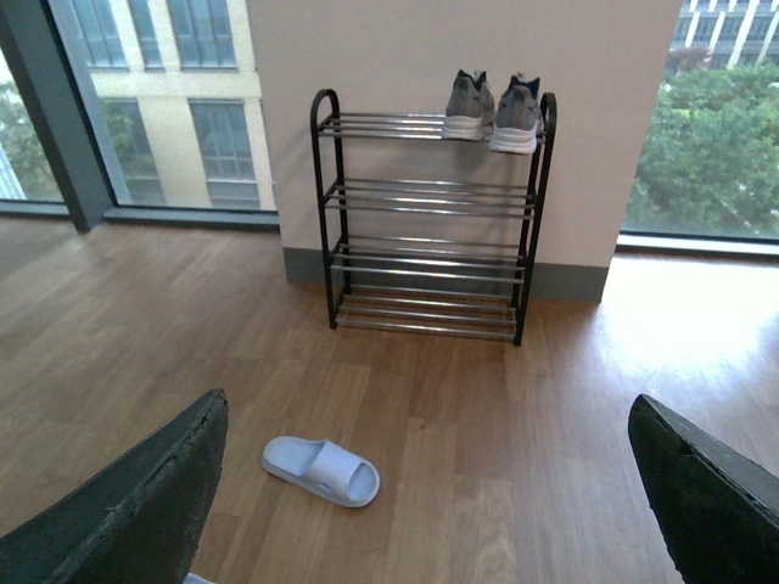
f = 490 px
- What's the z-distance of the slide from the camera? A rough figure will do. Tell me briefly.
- Seen from the camera, the slide lies at a depth of 77 cm.
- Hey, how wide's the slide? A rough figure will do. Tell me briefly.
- Side to side, the width of the slide is about 8 cm.
